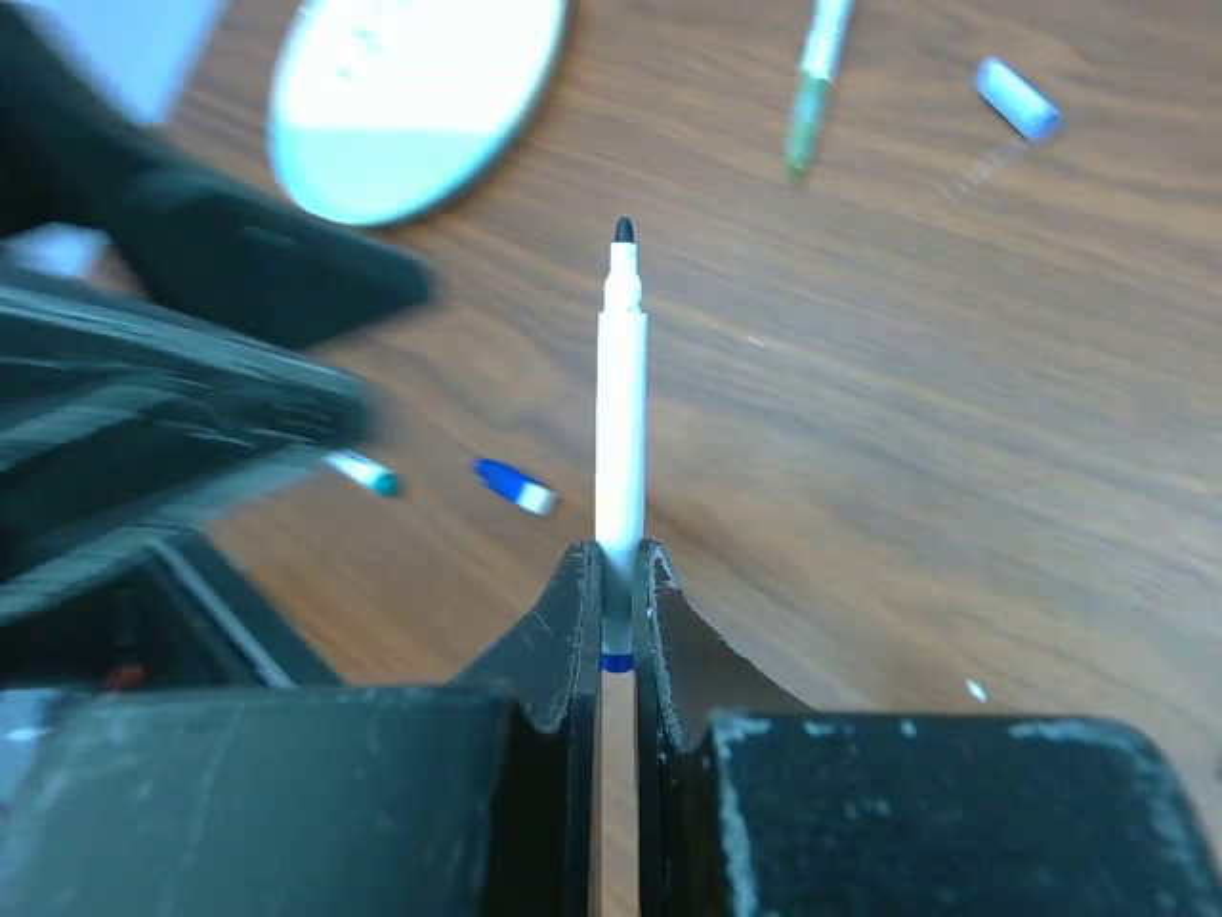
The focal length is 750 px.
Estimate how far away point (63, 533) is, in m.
0.12
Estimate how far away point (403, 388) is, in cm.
39.2
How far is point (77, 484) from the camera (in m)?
0.12
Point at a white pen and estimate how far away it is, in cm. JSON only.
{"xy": [621, 319], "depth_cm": 13.3}
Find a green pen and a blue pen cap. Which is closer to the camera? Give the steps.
Green pen: pixel (829, 39), depth ≈ 31.1 cm
Blue pen cap: pixel (1020, 104), depth ≈ 26.9 cm
Compare the depths: 26.9 < 31.1
Answer: blue pen cap
